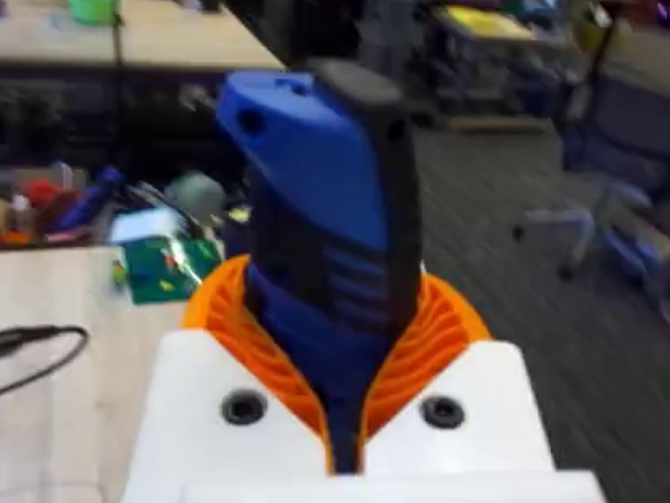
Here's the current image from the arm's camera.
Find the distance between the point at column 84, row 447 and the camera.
About 72.1 cm.
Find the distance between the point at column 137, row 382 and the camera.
About 82.4 cm.
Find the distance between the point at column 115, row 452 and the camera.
About 72.2 cm.
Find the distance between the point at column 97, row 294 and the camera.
About 98.0 cm.
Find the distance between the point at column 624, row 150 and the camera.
About 252.3 cm.
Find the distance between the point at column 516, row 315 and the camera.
About 264.9 cm.
